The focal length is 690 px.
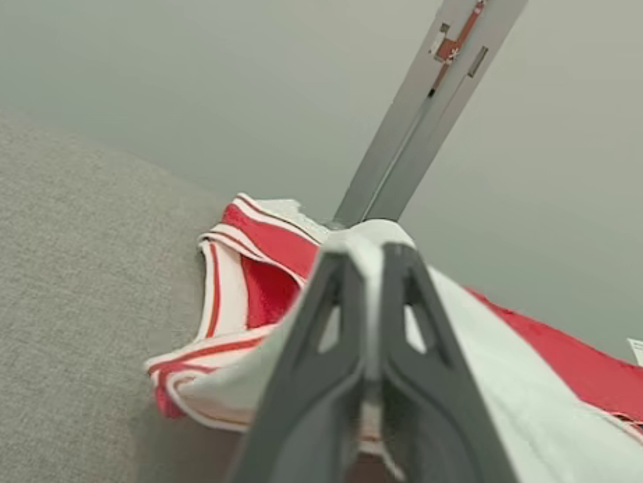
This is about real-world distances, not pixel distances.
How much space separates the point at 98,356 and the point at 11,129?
21.5cm

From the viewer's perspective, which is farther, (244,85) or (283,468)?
(244,85)

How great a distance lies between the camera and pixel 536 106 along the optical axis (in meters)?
0.745

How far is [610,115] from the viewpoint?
747mm

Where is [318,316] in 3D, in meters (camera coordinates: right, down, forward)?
(0.000, 0.010, 0.089)

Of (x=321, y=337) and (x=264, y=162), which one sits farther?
(x=264, y=162)

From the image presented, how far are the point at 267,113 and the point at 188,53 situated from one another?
105mm

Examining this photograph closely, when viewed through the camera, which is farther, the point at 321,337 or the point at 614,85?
the point at 614,85

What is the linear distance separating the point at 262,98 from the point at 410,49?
0.557ft

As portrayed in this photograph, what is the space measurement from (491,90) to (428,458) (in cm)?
71.5

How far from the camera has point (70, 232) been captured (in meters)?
0.361

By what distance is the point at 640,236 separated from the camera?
2.680 ft

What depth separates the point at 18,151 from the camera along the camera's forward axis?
41.8cm

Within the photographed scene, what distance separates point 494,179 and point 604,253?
17.8 cm

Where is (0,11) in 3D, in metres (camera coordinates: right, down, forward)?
(-0.337, -0.242, 0.719)

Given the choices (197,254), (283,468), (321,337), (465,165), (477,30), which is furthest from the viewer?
(465,165)

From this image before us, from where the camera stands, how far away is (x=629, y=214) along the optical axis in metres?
0.803

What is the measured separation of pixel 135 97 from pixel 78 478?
0.581 meters

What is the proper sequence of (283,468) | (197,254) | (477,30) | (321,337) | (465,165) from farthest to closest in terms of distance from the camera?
(465,165) → (477,30) → (197,254) → (321,337) → (283,468)

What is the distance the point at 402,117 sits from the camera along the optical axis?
2.485ft

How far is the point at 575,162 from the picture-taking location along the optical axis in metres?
0.774

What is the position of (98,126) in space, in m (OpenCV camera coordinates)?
(-0.250, -0.130, 0.774)

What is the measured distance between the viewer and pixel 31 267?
1.063 ft
